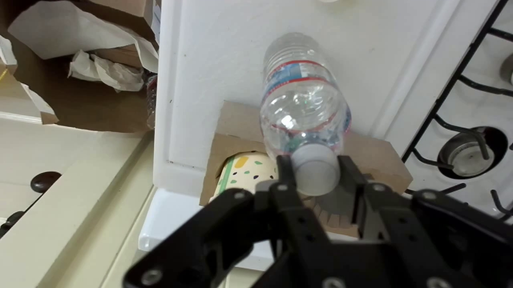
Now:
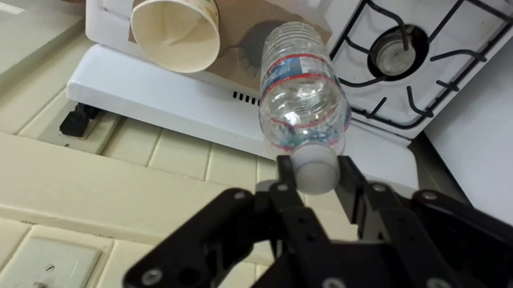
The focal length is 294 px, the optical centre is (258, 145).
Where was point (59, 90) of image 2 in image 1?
[128, 231]
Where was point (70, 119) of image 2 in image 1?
hidden
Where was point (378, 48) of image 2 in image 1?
[449, 150]
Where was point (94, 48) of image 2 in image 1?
[160, 193]
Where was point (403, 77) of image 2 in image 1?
[482, 174]
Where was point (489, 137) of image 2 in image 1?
out of view
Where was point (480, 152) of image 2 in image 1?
out of view
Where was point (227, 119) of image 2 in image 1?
hidden
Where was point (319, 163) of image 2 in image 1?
moved
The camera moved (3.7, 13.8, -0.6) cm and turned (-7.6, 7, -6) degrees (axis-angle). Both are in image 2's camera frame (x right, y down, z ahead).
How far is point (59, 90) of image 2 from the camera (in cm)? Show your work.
Match in image 1: (128, 231)
Lens distortion: small
With the camera's turn undone = (128, 231) rotated by (7.6, -7, 6) degrees = (80, 178)
Parallax in y = 178 - 90 = 88 px
Pixels from centre = 178 - 145 = 33 px
Depth = (focal length * move down - pixels from centre * move ahead) / parallax = (294 * 13.8 - 33 * (-0.6)) / 88 = (4057.2 - (-19.8)) / 88 = 4077 / 88 = 46.3 cm
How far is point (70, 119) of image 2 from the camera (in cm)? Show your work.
Match in image 1: hidden, so can't triangulate
Estimated depth: about 39.0 cm
